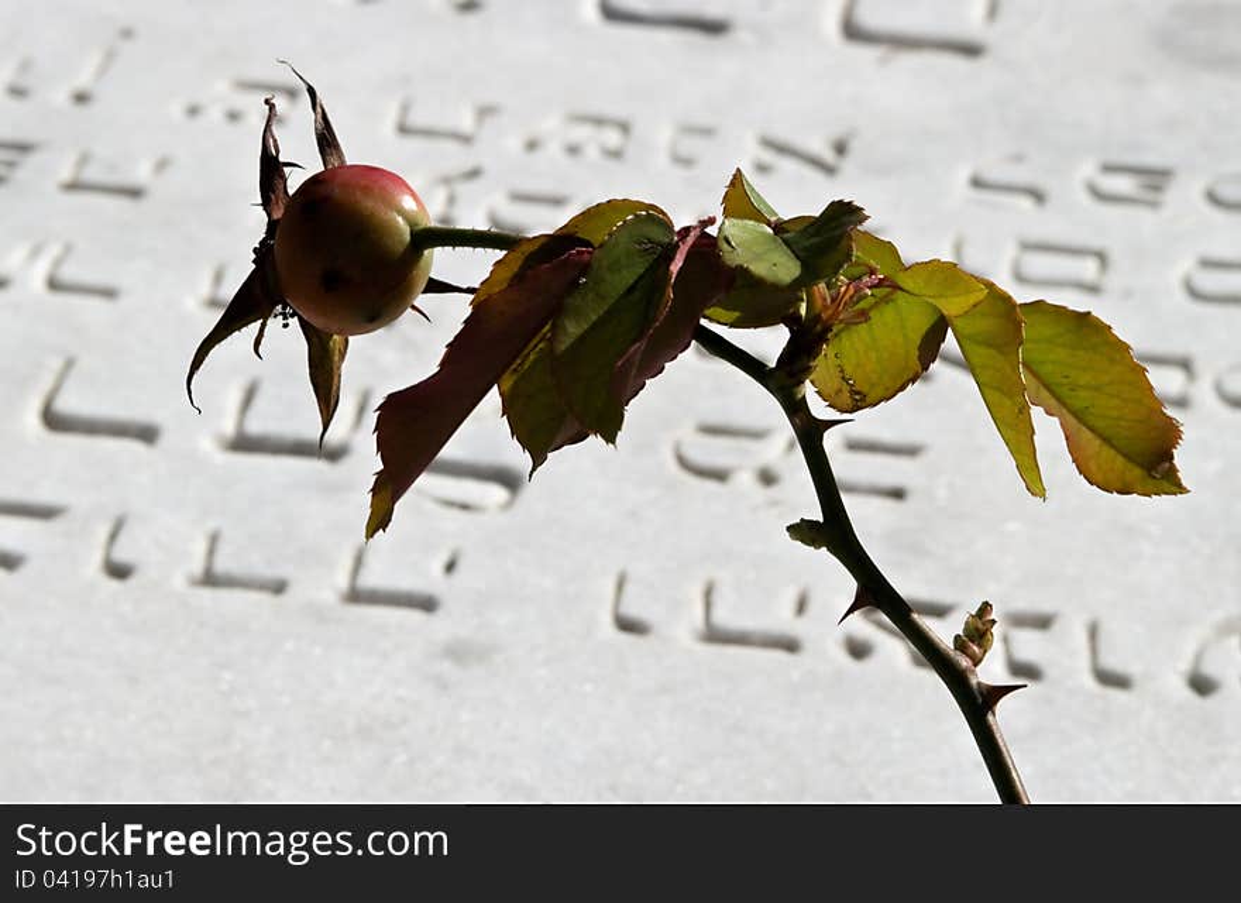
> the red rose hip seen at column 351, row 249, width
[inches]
~0.7 in
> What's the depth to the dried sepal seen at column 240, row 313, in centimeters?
~31.5 cm
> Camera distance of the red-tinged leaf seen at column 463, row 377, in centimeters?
~31.0 cm
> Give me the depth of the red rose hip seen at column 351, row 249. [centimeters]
~30.8 cm
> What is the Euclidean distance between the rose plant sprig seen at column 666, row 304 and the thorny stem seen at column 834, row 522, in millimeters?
~33 mm
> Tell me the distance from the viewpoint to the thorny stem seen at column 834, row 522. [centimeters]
~32.1 cm
